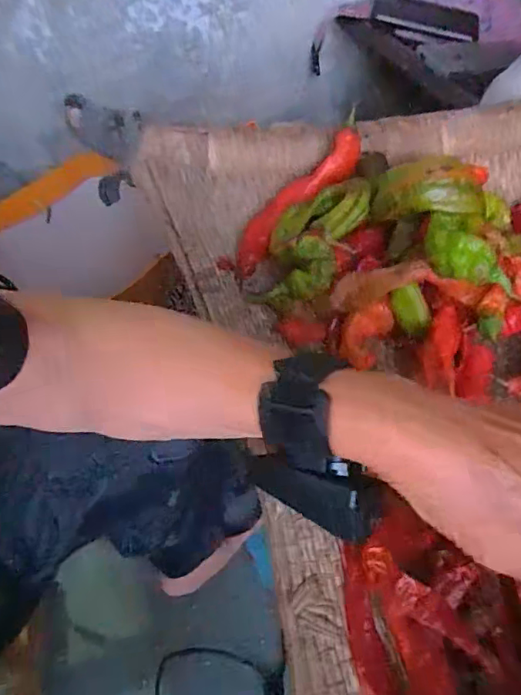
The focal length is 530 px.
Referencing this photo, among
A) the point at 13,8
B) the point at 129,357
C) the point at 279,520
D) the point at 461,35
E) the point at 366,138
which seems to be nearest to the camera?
the point at 129,357

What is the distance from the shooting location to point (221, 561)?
2.166 ft

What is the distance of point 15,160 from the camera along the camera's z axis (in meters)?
0.76

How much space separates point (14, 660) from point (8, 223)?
1.781 feet

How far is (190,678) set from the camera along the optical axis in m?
0.64

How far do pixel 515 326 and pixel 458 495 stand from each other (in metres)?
0.20

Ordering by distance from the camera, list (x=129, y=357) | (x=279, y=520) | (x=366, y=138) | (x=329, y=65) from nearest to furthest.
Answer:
(x=129, y=357)
(x=279, y=520)
(x=366, y=138)
(x=329, y=65)

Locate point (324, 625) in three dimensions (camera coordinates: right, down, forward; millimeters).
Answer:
(34, 147, 278)

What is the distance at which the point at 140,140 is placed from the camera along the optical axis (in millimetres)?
433

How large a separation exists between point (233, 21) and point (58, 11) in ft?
0.84

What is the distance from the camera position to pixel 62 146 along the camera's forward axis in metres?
0.77

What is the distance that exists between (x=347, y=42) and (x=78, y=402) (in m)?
0.77

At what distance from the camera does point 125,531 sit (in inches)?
15.67

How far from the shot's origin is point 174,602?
2.184ft

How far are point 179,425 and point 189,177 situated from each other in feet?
0.82

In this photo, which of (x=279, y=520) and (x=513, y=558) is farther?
(x=279, y=520)

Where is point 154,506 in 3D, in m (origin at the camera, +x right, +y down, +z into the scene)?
(-0.078, 0.117, 0.386)

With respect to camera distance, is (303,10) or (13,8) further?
(303,10)

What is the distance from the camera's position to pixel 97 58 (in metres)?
0.73

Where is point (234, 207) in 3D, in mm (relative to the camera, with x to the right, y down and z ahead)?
(-23, -122, 460)

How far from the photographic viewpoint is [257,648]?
642mm

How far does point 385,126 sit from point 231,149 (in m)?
0.13

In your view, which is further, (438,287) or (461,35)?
(461,35)
